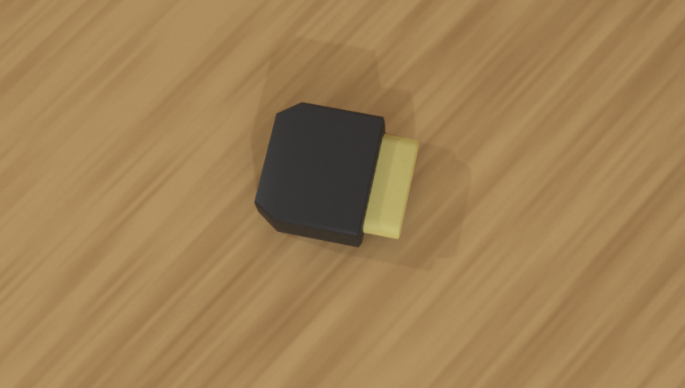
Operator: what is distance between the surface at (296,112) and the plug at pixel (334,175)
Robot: ~2.0 centimeters.
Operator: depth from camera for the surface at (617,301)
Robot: ~30.4 centimeters.
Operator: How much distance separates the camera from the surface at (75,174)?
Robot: ~32.3 centimeters.
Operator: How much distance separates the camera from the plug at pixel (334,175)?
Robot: ~30.6 centimeters.
